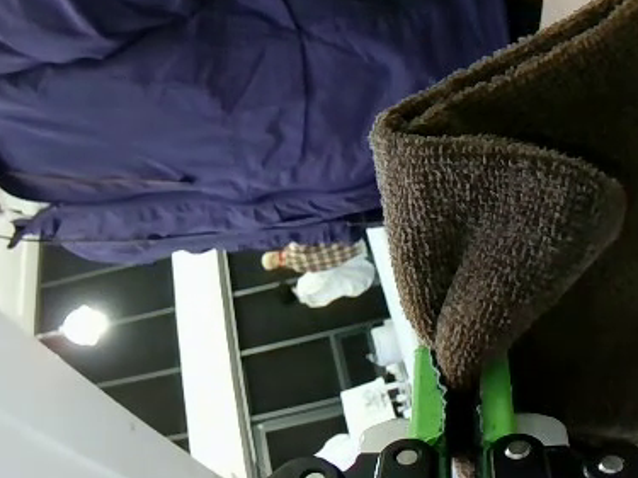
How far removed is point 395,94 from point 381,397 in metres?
4.901

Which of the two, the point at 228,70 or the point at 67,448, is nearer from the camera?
the point at 228,70

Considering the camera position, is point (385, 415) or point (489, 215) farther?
point (385, 415)

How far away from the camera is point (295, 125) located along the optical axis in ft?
2.017

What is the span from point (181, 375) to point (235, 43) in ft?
18.994

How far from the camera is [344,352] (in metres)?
6.367

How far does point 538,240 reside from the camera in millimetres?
106

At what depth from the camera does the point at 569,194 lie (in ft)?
0.331

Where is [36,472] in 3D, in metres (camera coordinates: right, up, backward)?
(-1.306, -1.089, -2.543)

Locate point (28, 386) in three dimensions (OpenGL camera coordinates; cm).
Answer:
(-140.2, -72.5, -272.6)

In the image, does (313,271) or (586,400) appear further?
(313,271)

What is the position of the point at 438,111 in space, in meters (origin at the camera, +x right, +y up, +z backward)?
(0.021, 0.023, -0.107)

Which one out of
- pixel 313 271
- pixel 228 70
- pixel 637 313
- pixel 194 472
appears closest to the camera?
pixel 637 313

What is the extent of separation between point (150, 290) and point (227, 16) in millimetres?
6030

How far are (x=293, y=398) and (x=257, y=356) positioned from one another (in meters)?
0.592

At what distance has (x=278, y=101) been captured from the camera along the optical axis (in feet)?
1.986

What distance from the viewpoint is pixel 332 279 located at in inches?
231.73

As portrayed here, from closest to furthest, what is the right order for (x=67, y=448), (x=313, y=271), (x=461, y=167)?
1. (x=461, y=167)
2. (x=67, y=448)
3. (x=313, y=271)

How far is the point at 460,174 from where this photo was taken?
106 millimetres

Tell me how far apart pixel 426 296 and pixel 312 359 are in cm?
637.8

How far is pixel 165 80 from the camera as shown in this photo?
1.930ft

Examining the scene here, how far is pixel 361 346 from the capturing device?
20.909 ft

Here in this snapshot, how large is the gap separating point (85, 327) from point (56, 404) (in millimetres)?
2553
